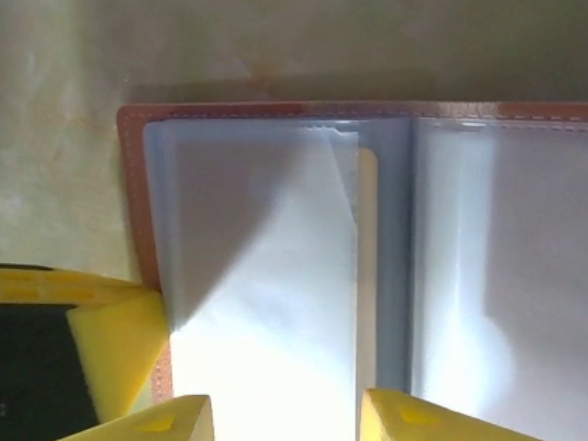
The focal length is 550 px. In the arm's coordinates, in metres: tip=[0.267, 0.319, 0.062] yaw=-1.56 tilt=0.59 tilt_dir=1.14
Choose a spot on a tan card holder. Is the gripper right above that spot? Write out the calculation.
Tan card holder: at (525, 275)
Where the gripper would land: (365, 343)
Error right in the image ~ 0.032 m
Error up in the image ~ 0.020 m
Image right, in the arm's axes = (cos(yaw), sin(yaw)) = (cos(-1.56), sin(-1.56)) = (0.011, -1.000)
Image up, in the arm's axes = (-sin(yaw), cos(yaw)) = (1.000, 0.011)
Move = error right * image right + error up * image up = 0.032 * (0.011, -1.000) + 0.020 * (1.000, 0.011) = (0.020, -0.032) m
Goal = tip + move = (0.267, 0.319) + (0.020, -0.032) = (0.287, 0.287) m
Length of the move = sqrt(0.020**2 + (-0.032)**2) = 0.038 m
Lined up (within 0.02 m)? 0.038 >= 0.02, so no
